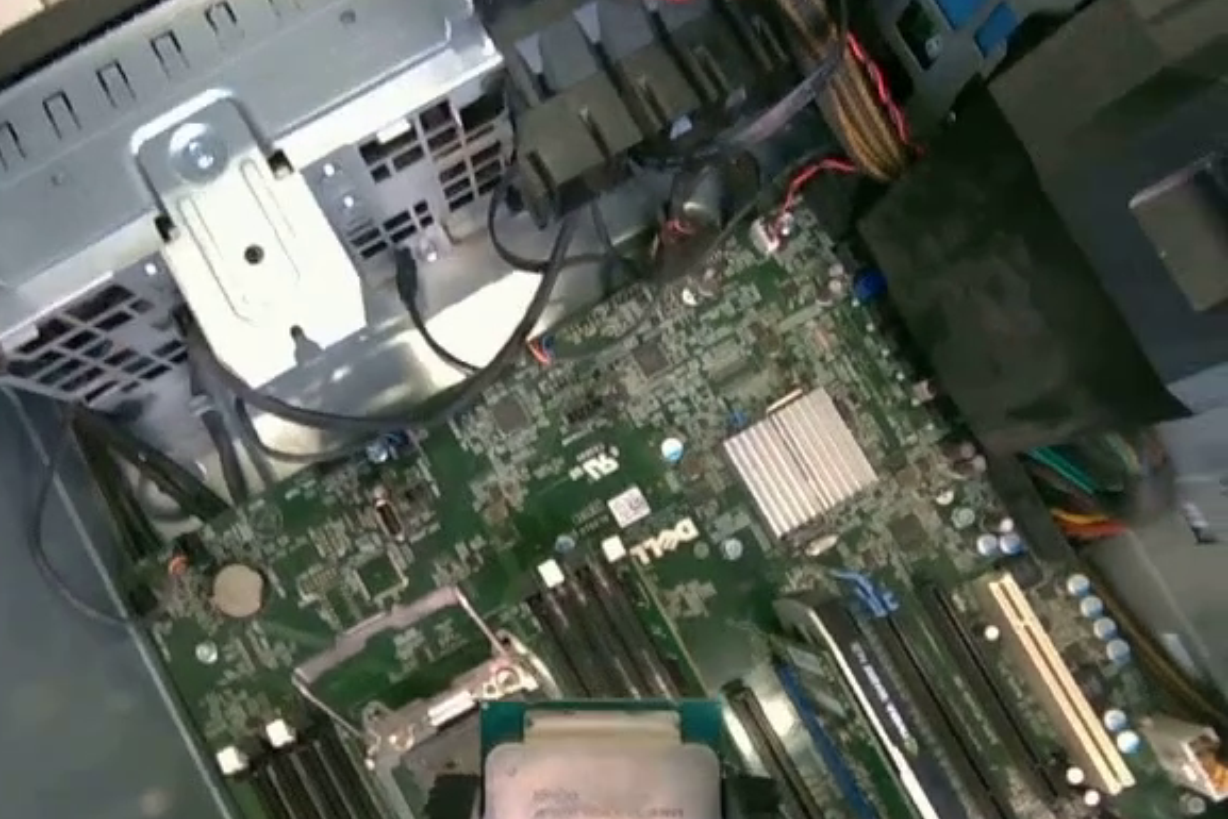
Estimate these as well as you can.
I'm wondering whether the round silver coin battery is less wide than 5 cm.
yes

the finned silver heatsink how wide
Answer in cm. Digits only.
4.3

Judging from the image, how far is the motherboard @ (x=718, y=377) from the socket @ (x=401, y=669), in cm? Digits only.
16.5

